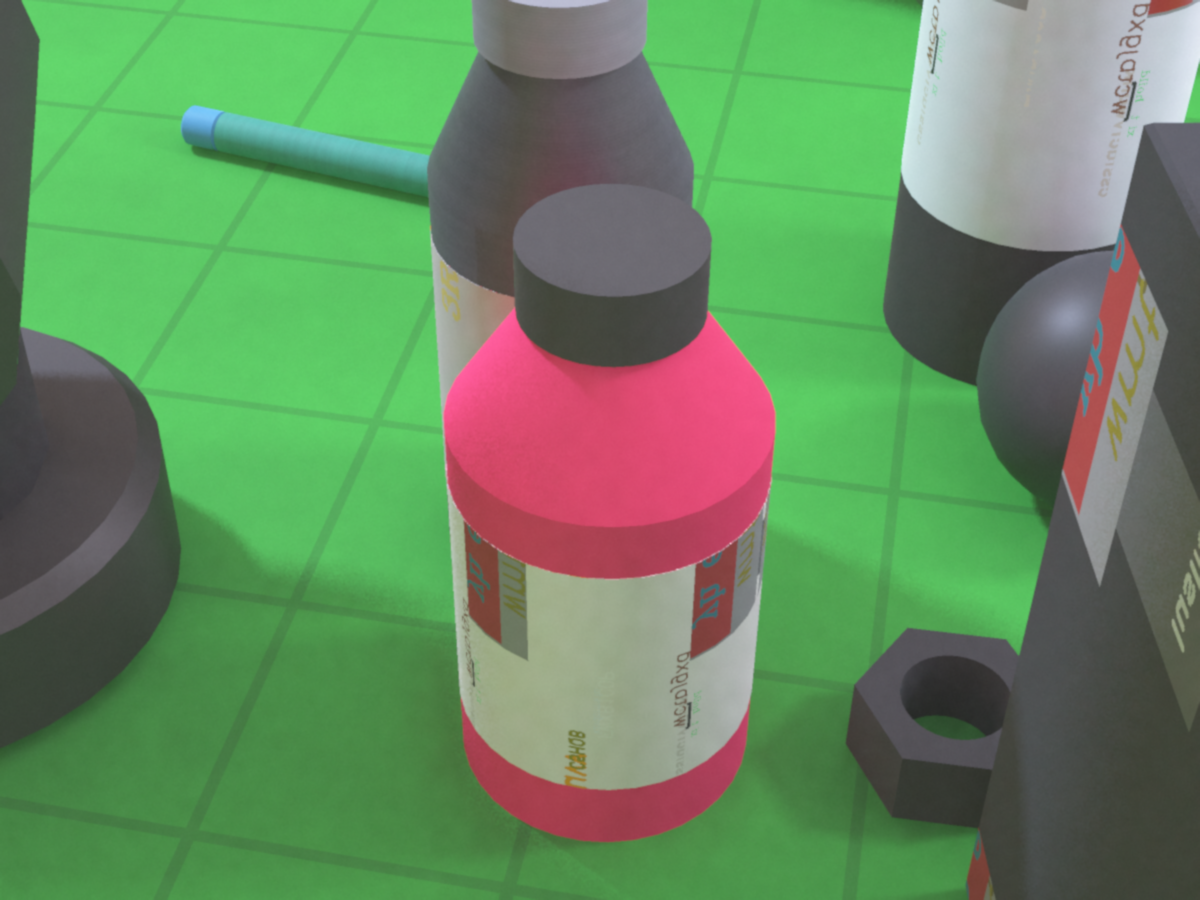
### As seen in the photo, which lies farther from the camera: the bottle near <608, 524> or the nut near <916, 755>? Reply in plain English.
I'd go with the nut.

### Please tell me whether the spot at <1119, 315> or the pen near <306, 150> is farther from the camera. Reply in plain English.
The pen near <306, 150> lies farther out.

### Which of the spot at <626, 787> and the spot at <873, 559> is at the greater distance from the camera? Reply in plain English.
Looks like the spot at <873, 559>.

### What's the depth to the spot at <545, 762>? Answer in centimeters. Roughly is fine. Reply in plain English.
The spot at <545, 762> sits about 32 centimeters away.

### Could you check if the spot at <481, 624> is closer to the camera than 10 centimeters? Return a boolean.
false

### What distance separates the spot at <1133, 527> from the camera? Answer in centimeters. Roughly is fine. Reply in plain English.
It's 22 centimeters away.

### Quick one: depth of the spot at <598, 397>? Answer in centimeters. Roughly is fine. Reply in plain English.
Estimated at 27 centimeters.

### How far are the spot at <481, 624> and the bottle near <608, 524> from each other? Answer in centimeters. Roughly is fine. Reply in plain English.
Approximately 4 centimeters.

